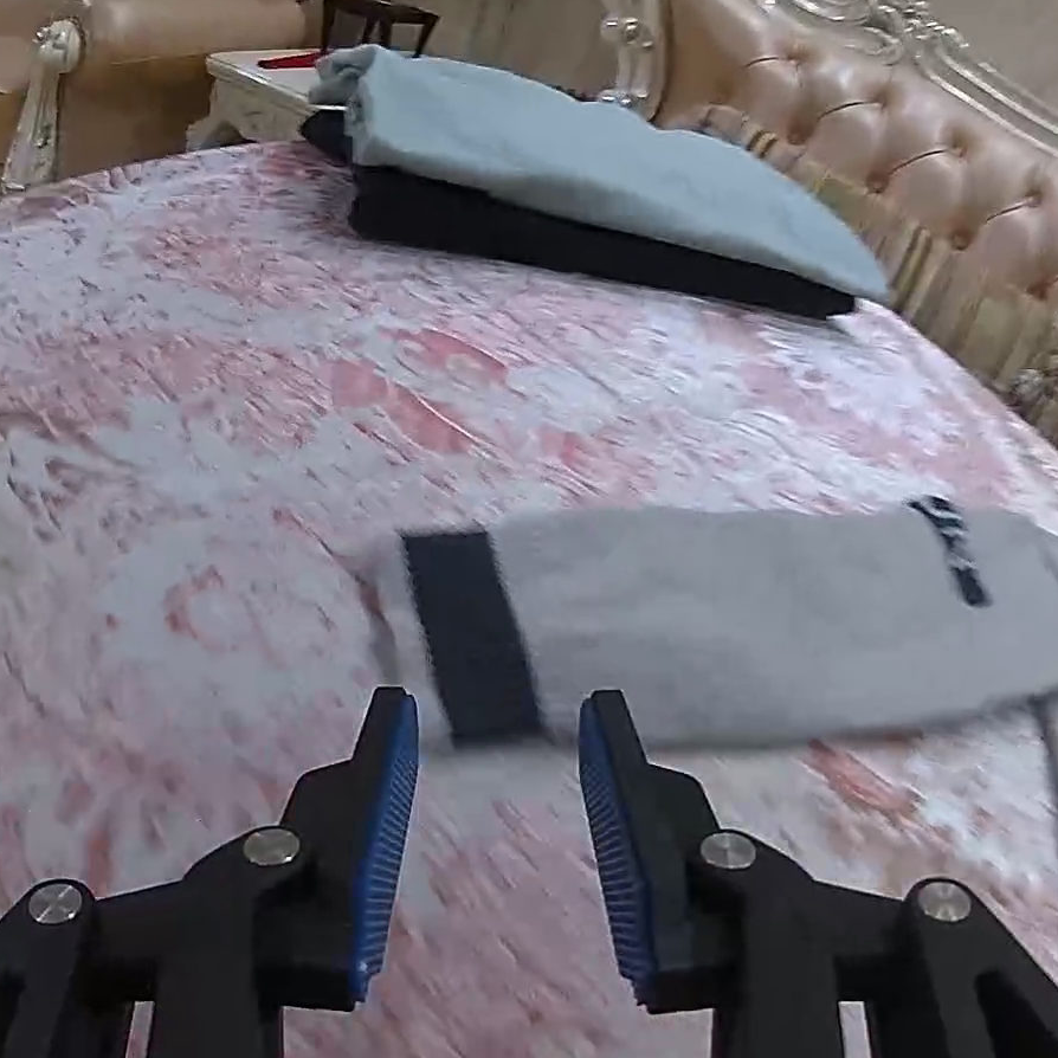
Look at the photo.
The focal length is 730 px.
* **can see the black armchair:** No
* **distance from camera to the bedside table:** 99 centimetres
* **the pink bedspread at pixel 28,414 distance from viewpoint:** 20 centimetres
